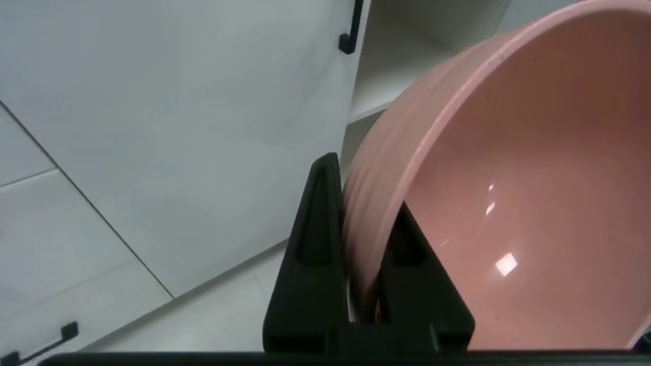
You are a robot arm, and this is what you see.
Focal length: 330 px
| the shut door @ 183,121 vs the bowl @ 509,203 depth delta | 236 mm |
| point 419,52 depth | 774 mm |
| range to point 618,237 | 142 mm |
| point 139,70 depth value | 324 mm |
| point 573,165 camera distance | 145 mm |
| 3D distance between the shut door @ 183,121 and the bowl @ 509,203 | 355 mm |
| point 242,299 z distance from camera | 797 mm |
| point 38,239 observed depth | 389 mm |
